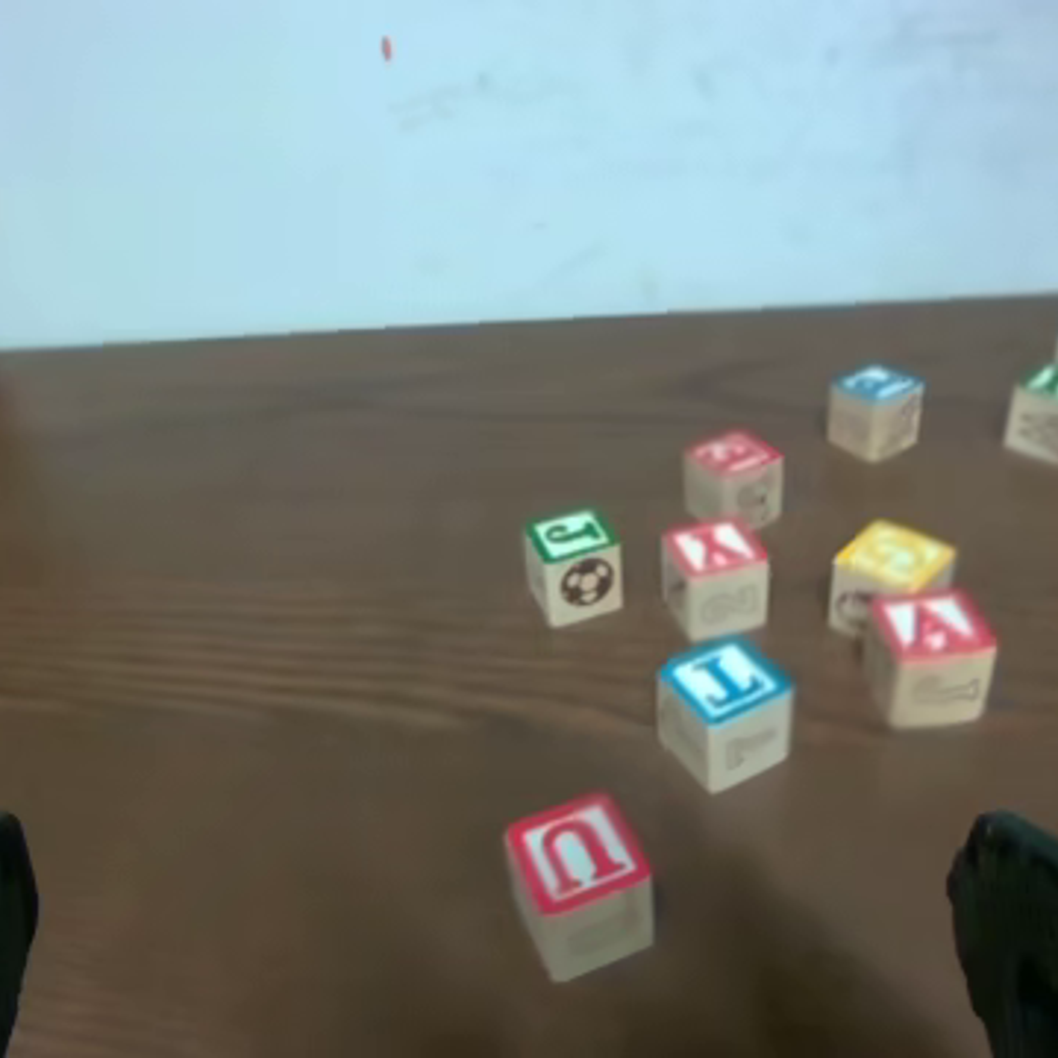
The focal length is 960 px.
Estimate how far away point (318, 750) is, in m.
0.328
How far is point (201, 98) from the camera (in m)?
0.574
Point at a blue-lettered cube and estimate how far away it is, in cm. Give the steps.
Pixel: (874, 412)
Endpoints: (869, 460), (879, 366)
Size in pixels = sqrt((879 - 869)^2 + (460 - 366)^2) = 95 px
Physical size: about 4.3 cm
Distance from the camera = focal length * physical size / size in pixels = 960 * 4.3 / 95 = 43.5 cm
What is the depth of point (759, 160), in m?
0.538
